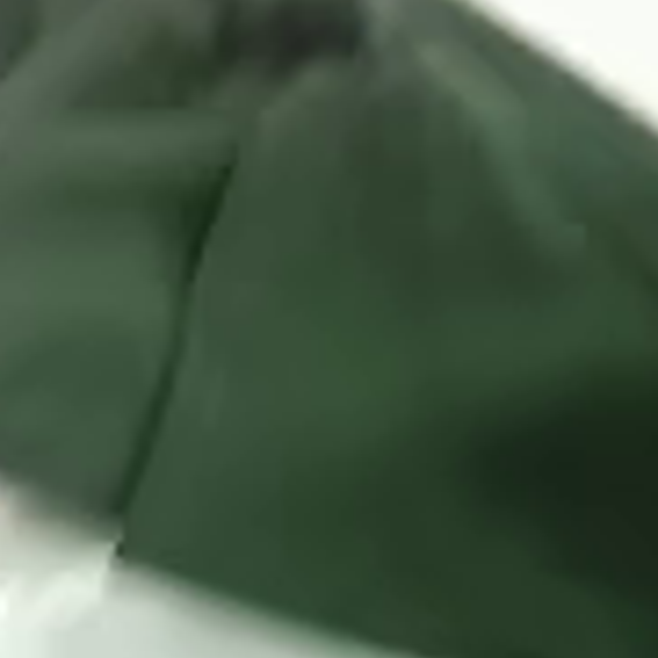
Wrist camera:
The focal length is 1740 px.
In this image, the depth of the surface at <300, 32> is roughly 415 mm.
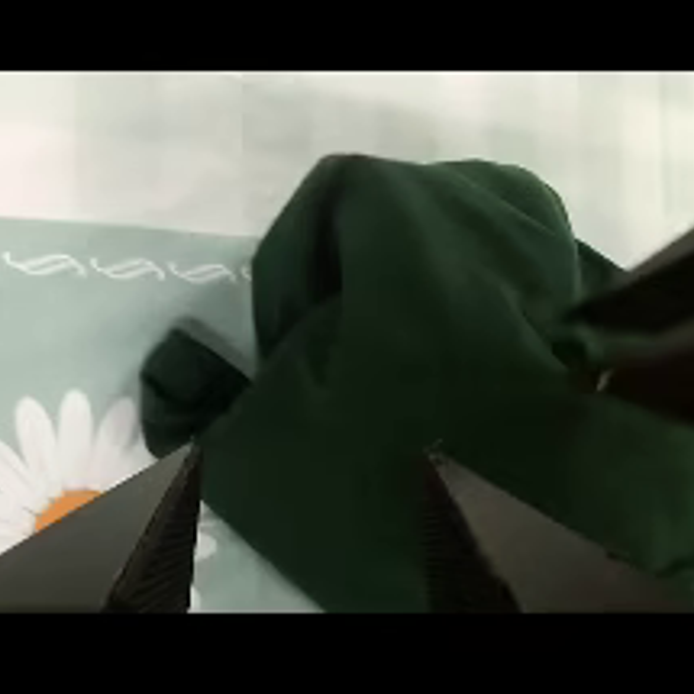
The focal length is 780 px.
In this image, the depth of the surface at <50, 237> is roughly 313 mm.
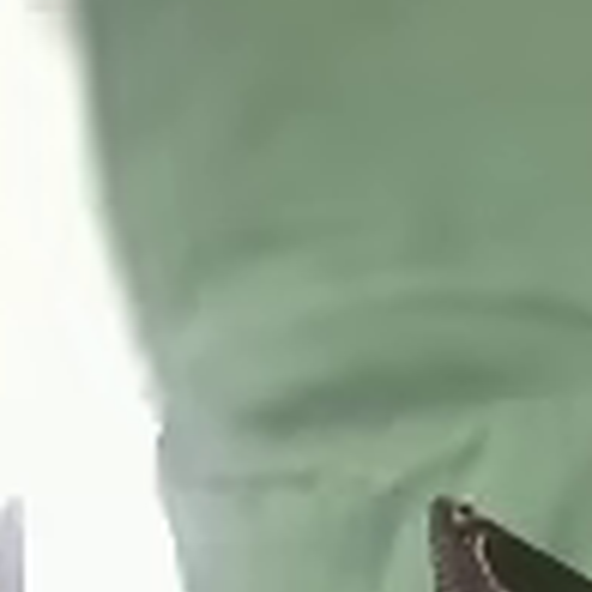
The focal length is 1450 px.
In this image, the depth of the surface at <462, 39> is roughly 261 mm.
